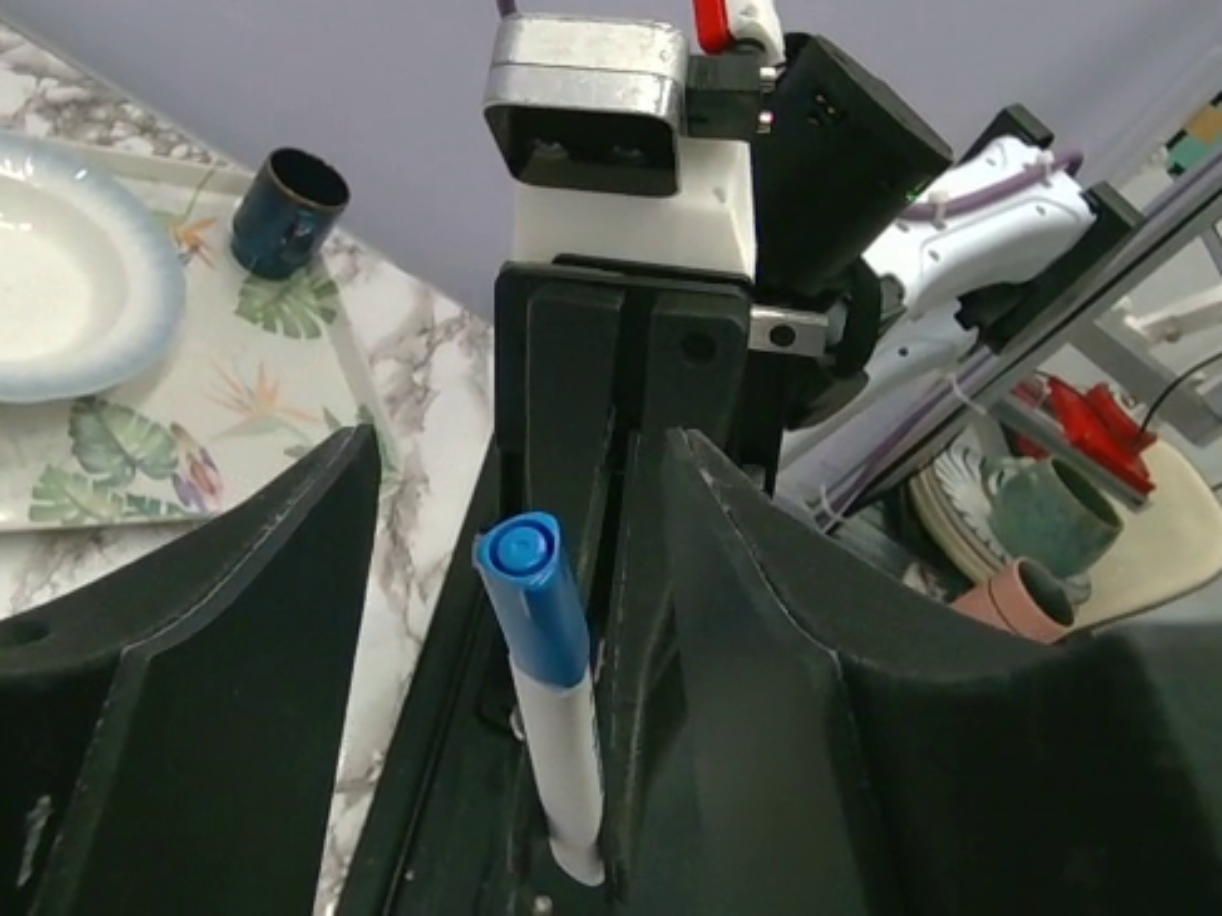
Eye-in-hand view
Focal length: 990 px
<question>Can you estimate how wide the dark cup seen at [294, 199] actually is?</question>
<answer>6.2 cm.</answer>
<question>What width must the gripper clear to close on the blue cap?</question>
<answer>1.2 cm.</answer>
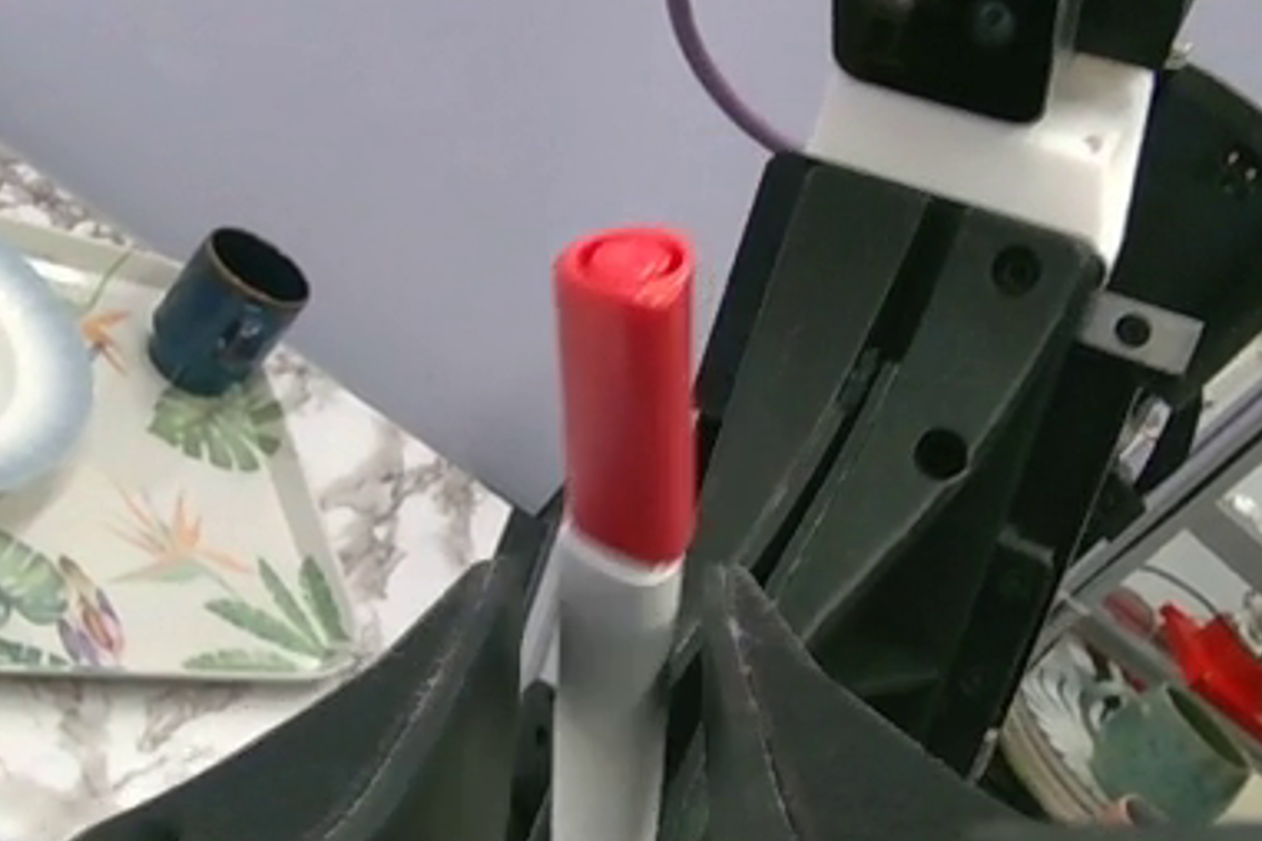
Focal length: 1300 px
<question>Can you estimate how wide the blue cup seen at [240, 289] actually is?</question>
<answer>6.1 cm.</answer>
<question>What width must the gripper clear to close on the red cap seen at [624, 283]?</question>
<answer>1.1 cm.</answer>
